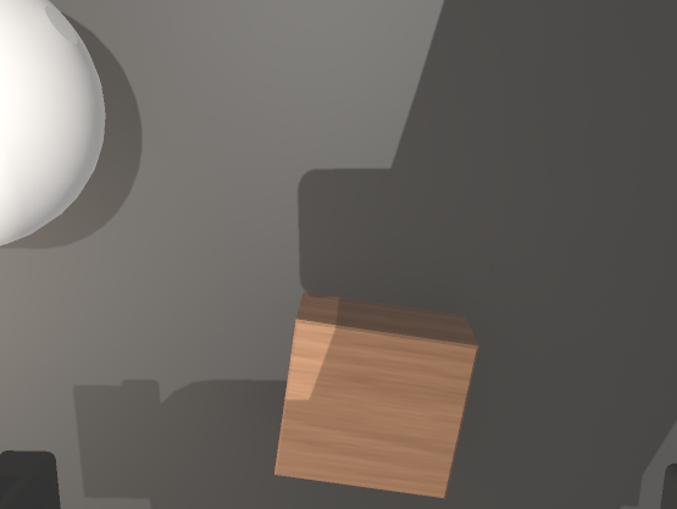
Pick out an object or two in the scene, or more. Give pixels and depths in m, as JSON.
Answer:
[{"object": "block", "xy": [375, 394], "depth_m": 0.148}]

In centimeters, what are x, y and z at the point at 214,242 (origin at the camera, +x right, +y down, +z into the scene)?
(-3.2, -0.3, 16.2)

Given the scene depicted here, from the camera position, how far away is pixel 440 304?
164mm

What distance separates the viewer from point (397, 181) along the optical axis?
0.157m

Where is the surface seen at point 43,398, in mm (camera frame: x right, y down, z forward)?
(-80, 39, 175)

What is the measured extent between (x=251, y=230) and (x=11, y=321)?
0.227ft

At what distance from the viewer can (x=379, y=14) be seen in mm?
147

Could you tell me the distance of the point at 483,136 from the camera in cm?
15.3

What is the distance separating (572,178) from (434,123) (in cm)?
3.7

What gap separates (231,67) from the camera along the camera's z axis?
0.151 meters

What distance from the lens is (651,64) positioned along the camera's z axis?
0.484ft

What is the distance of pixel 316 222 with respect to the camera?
160 millimetres

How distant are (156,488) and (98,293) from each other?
0.059m

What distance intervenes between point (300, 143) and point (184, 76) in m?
0.032

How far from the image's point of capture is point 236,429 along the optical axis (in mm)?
175
